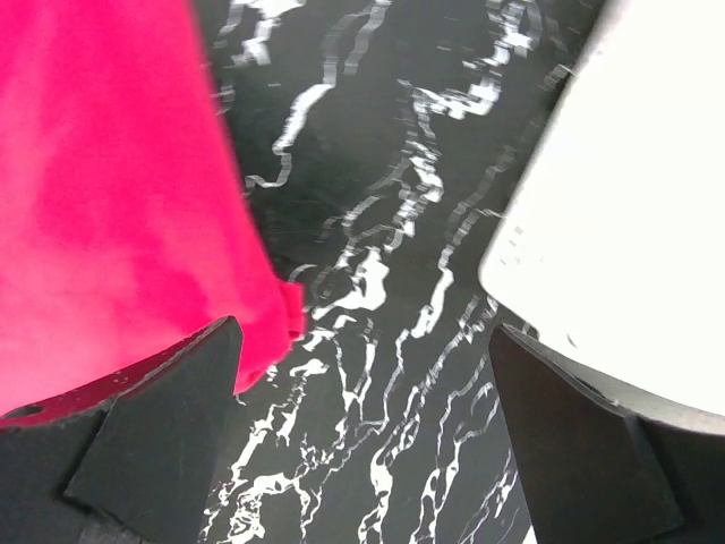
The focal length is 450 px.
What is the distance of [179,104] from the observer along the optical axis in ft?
0.60

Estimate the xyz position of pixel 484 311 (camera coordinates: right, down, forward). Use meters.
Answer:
(0.087, 0.025, 0.331)

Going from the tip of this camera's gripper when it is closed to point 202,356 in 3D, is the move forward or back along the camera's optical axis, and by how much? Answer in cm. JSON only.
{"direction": "back", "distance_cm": 3.2}

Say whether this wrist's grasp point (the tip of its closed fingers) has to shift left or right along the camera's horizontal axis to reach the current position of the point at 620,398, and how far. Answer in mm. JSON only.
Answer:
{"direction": "right", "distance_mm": 51}

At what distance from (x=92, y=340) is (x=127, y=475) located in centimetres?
13.1

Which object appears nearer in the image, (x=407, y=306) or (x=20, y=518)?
(x=20, y=518)

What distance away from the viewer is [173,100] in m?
0.18

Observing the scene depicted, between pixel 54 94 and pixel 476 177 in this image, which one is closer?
pixel 54 94

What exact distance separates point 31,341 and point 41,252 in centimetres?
3.8

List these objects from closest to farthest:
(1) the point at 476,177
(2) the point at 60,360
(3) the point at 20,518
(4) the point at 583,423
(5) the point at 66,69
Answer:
(3) the point at 20,518 < (4) the point at 583,423 < (5) the point at 66,69 < (2) the point at 60,360 < (1) the point at 476,177

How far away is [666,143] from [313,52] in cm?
25.7

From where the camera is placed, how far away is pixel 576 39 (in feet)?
1.08

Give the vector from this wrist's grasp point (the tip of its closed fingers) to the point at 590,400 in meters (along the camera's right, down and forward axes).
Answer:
(0.044, 0.004, -0.066)

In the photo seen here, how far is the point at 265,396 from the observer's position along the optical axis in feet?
0.87

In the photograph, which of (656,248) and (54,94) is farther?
(656,248)

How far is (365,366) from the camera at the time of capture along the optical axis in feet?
0.96

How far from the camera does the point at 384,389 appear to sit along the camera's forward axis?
303 millimetres

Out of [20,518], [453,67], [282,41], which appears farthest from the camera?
[453,67]

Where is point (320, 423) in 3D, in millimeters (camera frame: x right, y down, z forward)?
(-30, 94, 285)

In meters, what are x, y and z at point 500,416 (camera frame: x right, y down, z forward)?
(0.107, 0.112, 0.355)

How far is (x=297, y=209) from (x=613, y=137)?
9.19 inches

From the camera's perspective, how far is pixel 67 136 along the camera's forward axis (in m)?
0.17

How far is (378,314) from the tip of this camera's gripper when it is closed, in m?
0.14

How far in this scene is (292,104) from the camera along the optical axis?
0.25 meters

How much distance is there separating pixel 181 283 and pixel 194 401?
4.08 inches

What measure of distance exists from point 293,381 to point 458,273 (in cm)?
13.5

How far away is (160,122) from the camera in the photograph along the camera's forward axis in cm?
18.2
